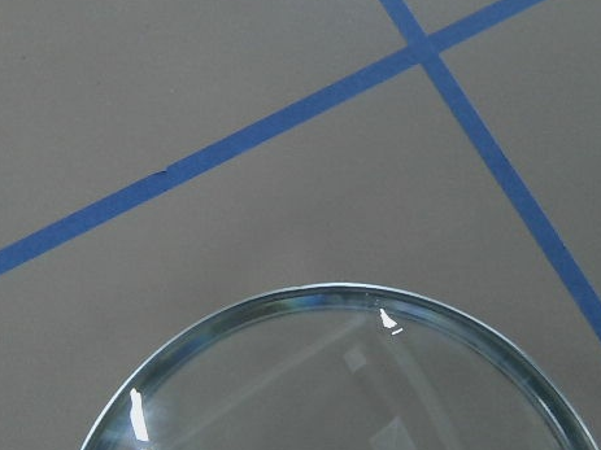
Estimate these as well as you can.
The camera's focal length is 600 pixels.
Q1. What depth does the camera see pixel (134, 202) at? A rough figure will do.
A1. 27 cm.

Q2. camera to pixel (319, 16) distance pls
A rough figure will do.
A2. 29 cm.

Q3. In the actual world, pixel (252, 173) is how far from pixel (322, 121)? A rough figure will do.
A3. 4 cm.

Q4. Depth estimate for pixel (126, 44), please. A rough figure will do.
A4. 28 cm.

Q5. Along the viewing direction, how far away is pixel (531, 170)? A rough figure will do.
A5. 27 cm.

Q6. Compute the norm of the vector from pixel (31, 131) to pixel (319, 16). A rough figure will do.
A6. 14 cm.

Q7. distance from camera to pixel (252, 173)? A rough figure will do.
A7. 27 cm.

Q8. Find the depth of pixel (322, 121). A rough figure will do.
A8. 28 cm.

